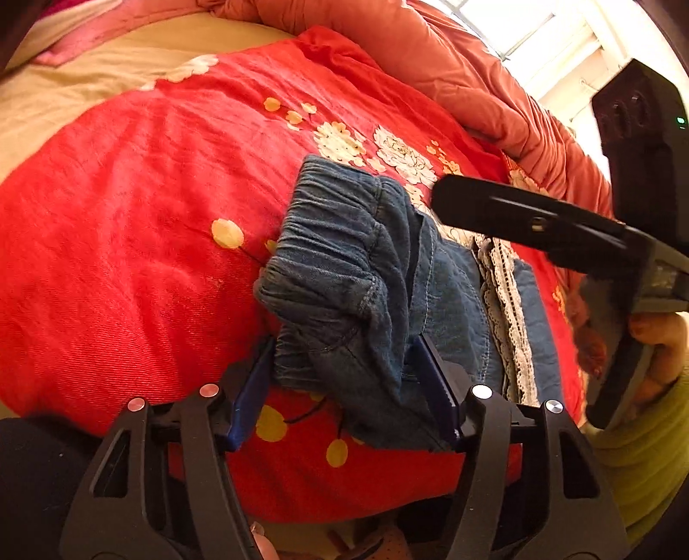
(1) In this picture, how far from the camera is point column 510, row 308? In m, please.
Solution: 0.199 meters
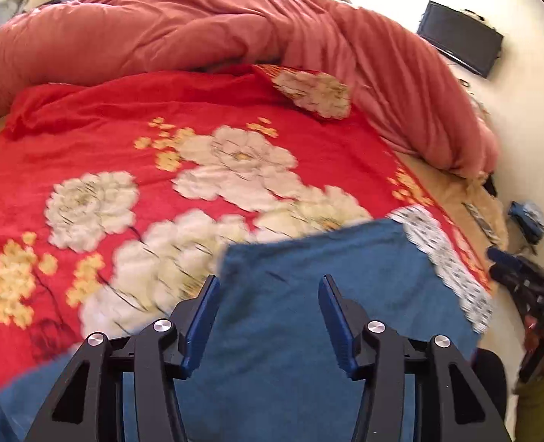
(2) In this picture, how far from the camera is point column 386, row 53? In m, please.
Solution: 0.409 meters
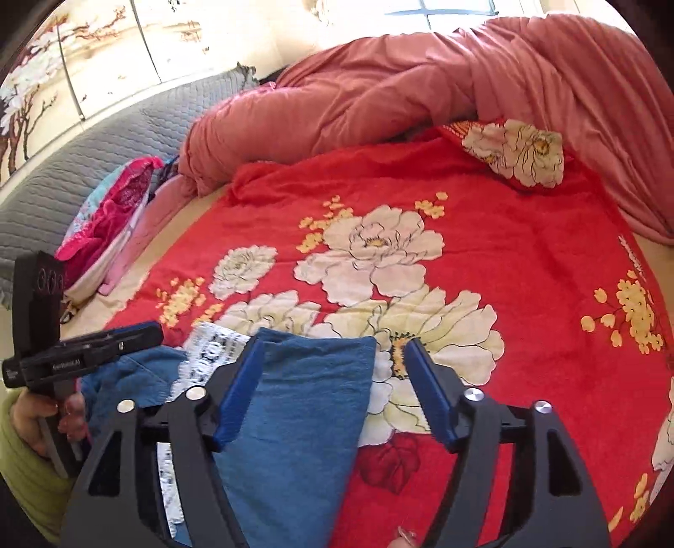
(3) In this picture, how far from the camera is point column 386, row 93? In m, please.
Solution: 0.367 meters
